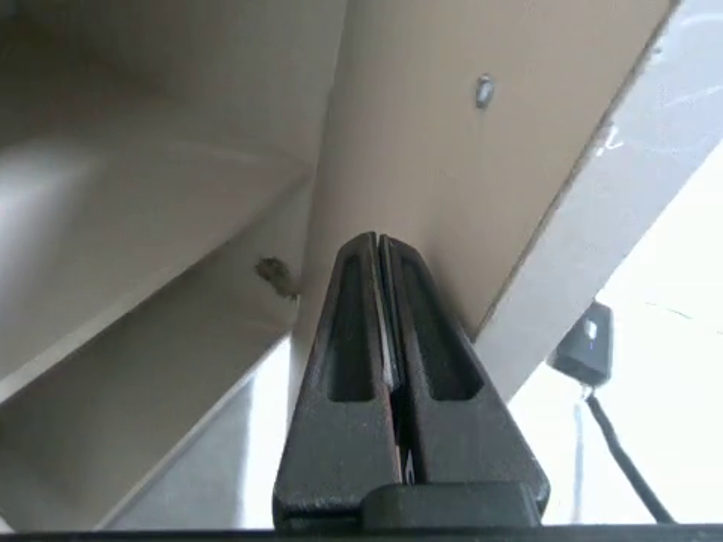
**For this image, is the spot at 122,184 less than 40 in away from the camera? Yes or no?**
yes

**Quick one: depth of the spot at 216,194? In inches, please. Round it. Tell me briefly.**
Maybe 19 in.

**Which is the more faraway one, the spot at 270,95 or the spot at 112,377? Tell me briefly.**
the spot at 112,377

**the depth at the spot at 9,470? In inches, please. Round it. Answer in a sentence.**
It's 20 in away.

